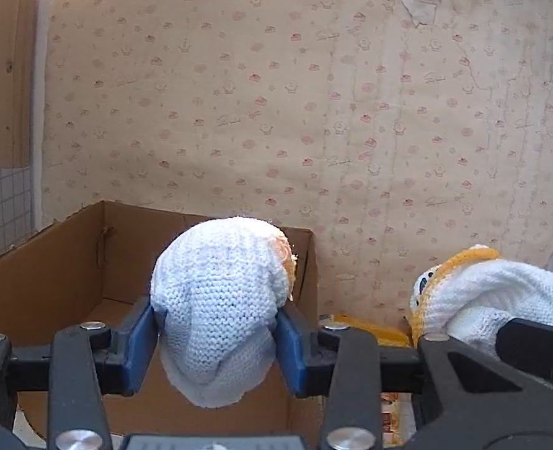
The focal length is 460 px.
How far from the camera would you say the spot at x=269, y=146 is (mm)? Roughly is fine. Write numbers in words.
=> four hundred thirty-four millimetres
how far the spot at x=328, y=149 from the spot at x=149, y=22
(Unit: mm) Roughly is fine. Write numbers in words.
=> two hundred thirteen millimetres
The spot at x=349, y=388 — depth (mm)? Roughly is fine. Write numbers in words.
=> eighty millimetres
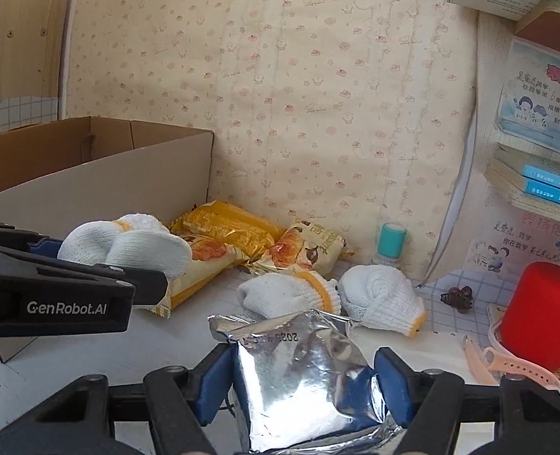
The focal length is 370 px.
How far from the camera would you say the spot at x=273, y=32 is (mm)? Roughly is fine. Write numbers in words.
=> three hundred seventy-one millimetres
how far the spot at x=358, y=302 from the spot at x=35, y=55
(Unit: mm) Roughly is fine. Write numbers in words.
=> five hundred sixty-nine millimetres
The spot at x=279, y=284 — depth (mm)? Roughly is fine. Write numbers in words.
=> two hundred sixty-six millimetres
